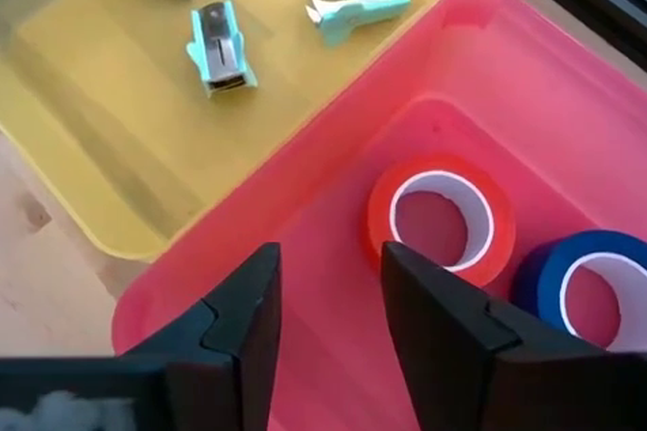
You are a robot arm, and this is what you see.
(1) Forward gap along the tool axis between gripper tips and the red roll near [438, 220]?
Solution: I'd say 9.4 cm.
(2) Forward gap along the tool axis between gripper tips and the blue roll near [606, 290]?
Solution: I'd say 7.6 cm.
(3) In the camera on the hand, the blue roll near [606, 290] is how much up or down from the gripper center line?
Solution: Shift 5.6 cm down to line up.
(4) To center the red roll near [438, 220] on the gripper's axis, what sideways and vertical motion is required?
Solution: It's 5.4 cm to the right and 2.9 cm down.
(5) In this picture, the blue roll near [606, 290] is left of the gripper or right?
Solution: right
